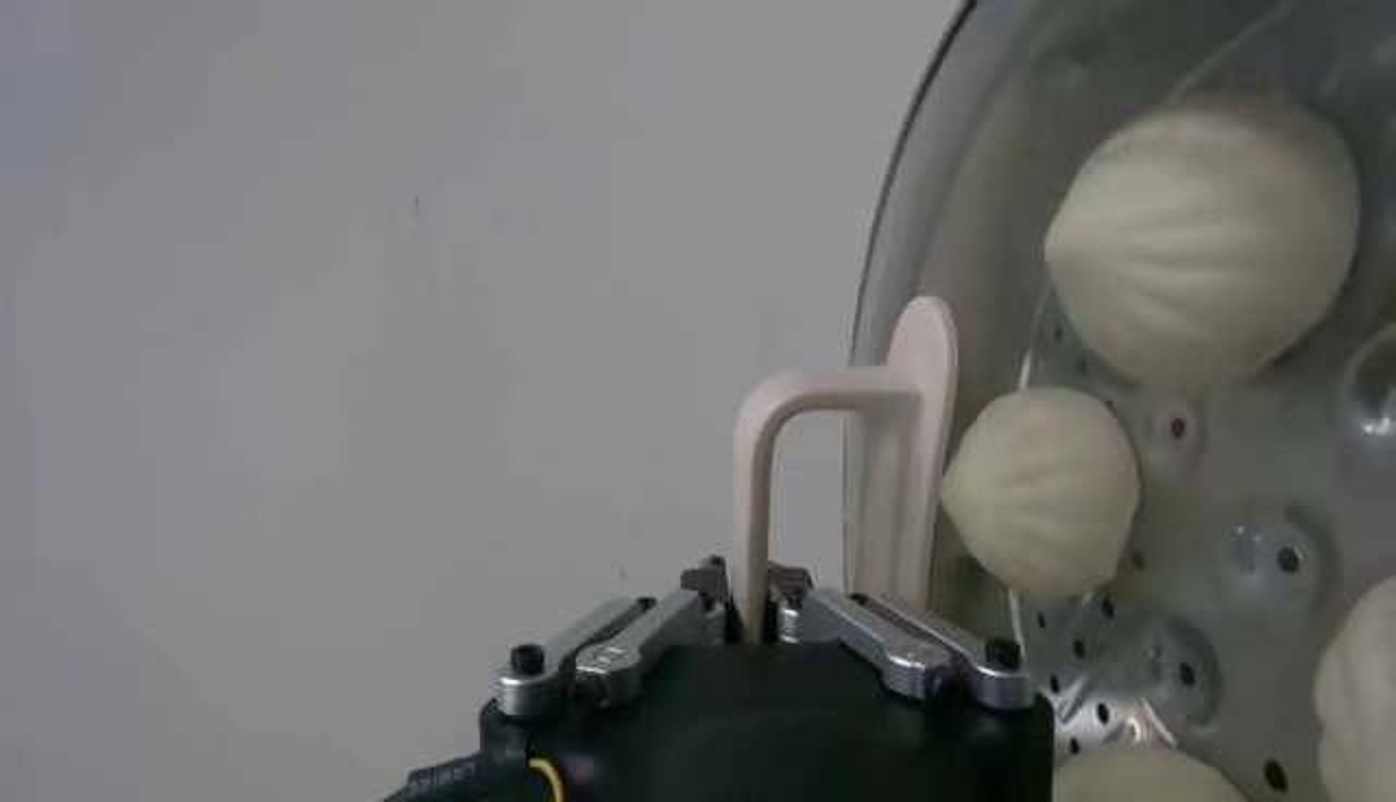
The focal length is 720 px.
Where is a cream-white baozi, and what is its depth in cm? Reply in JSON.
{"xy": [1039, 489], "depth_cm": 23.9}
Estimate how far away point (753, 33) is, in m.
0.42
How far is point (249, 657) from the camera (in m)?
0.46
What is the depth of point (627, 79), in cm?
42.0
